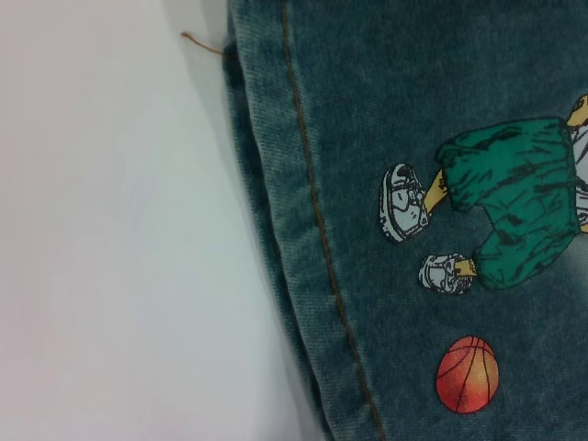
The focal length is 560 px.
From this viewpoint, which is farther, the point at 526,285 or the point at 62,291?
the point at 526,285

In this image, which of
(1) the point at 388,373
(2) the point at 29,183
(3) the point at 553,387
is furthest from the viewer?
(3) the point at 553,387

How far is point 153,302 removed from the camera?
15.6 cm

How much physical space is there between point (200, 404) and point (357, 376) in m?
0.050

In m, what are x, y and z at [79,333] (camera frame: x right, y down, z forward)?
(-0.055, 0.029, 0.149)

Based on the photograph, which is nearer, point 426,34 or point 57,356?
point 57,356

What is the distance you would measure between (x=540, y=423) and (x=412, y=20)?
0.503 ft

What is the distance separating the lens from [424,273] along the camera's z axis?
7.43 inches

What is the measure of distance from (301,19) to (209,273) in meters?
0.079

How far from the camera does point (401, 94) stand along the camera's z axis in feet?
0.604

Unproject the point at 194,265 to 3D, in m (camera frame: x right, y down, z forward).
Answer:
(-0.027, 0.012, 0.160)

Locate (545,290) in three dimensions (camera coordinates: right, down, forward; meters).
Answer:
(0.097, 0.025, 0.213)

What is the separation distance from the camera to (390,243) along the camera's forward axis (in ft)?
0.603

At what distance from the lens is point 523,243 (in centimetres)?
20.7

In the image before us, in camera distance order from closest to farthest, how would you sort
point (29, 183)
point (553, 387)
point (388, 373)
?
point (29, 183)
point (388, 373)
point (553, 387)

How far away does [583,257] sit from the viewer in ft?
0.725

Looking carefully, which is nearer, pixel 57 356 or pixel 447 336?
pixel 57 356

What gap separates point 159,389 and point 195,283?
0.101ft

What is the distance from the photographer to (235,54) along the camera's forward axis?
164mm

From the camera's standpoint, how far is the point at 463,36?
0.633 feet

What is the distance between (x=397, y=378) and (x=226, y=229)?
0.248 ft

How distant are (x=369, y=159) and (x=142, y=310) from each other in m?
0.083

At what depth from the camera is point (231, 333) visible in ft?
0.542
